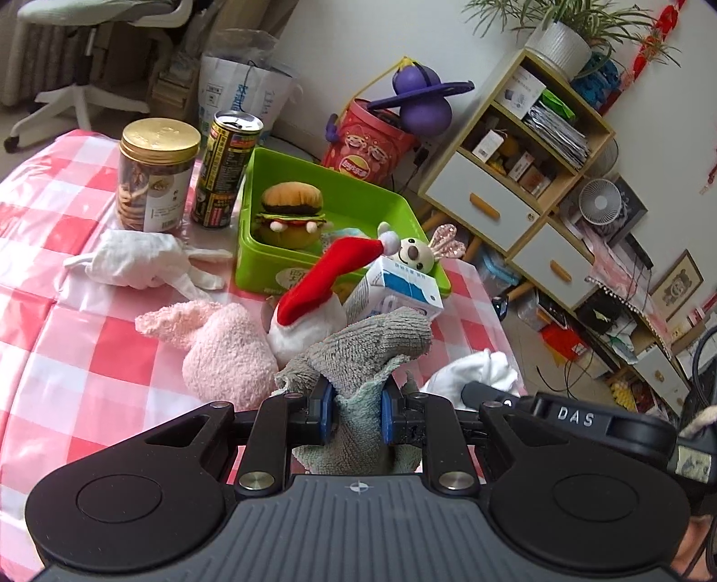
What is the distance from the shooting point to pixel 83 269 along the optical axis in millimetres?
238

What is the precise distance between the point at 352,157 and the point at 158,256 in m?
0.91

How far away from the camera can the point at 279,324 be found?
0.25 m

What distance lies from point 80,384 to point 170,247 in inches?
5.57

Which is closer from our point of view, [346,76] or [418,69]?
[418,69]

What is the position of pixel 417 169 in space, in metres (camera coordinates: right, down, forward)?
(0.203, -0.425, 1.118)

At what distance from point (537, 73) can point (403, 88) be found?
1.386 ft

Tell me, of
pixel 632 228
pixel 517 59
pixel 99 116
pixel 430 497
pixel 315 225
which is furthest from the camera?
pixel 632 228

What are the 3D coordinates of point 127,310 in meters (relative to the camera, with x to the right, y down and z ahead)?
(-0.198, 0.015, 0.242)

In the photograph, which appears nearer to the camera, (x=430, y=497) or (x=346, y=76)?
(x=430, y=497)

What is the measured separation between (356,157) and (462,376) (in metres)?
0.97

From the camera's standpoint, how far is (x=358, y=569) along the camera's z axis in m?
0.04

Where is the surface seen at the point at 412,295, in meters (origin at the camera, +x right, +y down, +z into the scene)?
(0.043, 0.004, 0.271)

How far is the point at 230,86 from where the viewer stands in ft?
2.91

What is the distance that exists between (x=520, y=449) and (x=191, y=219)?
38.4cm

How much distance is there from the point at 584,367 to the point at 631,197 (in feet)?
2.59

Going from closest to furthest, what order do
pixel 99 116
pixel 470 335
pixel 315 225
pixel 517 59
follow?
pixel 315 225 < pixel 470 335 < pixel 517 59 < pixel 99 116

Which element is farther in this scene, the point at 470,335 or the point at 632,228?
the point at 632,228

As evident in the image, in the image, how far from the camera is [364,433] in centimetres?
11.0

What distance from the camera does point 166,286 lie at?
27.7 cm

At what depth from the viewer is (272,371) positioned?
223mm

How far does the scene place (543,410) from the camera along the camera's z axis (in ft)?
0.48

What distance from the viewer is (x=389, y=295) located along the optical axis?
26.7 centimetres
